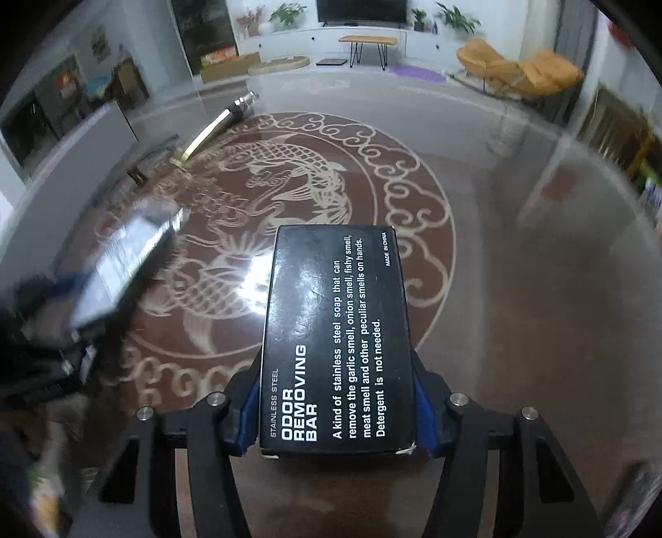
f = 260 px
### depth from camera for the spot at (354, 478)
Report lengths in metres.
From where the picture was taken, the spot at (354, 478) is about 0.101 m away.

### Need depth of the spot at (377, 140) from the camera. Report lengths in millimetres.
Looking through the camera, the spot at (377, 140) is about 213 mm away.

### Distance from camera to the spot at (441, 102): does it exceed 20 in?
No

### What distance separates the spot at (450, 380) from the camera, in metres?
From where the picture was taken, the spot at (450, 380) is about 0.120 m away.

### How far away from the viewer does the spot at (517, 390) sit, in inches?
Along the camera's viewing axis, the spot at (517, 390) is 4.4 in out.

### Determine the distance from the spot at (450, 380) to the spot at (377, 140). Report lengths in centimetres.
Between the spot at (450, 380) and the spot at (377, 140), the distance is 21.2 cm.

